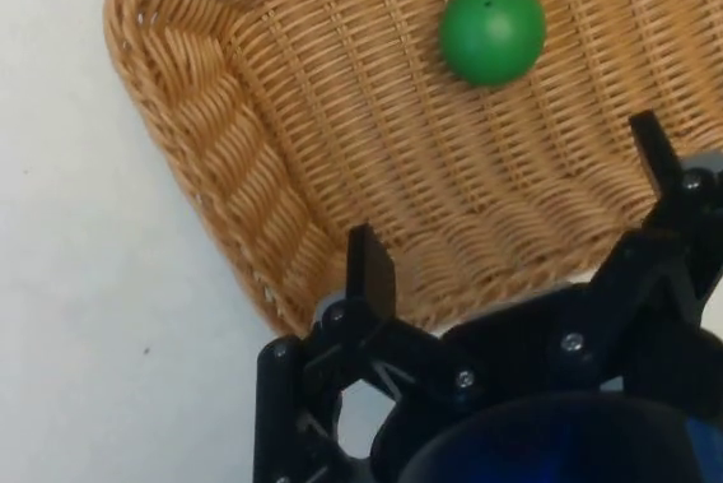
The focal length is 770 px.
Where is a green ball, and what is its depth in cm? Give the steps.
Pixel: (493, 29)
Edges: (438, 31), (544, 31)
Size in pixels = 544 - 438 = 106 px
True size ≈ 4.6 cm
Depth = focal length * true size / size in pixels = 770 * 4.6 / 106 = 33.4 cm
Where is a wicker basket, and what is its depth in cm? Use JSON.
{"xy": [231, 181], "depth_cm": 33.6}
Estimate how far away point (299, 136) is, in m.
0.369
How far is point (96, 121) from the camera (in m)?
0.385
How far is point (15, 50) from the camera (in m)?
0.371
